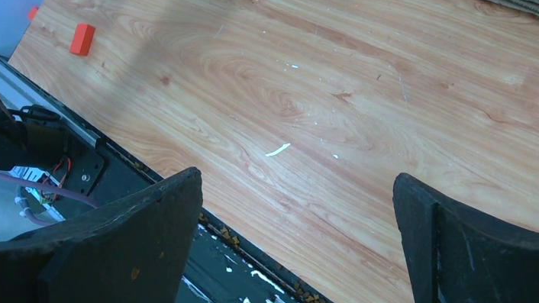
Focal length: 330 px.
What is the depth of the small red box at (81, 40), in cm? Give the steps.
Actual span ~ 5.1 cm
Opposite edges: (77, 54), (87, 24)
Apparent span = sqrt((87 - 77)**2 + (54 - 24)**2) = 32 px
Depth = focal length * actual span / apparent span = 330 * 5.1 / 32 = 52.6 cm
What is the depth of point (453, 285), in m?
0.084
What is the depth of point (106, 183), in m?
0.466
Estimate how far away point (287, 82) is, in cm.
41.0
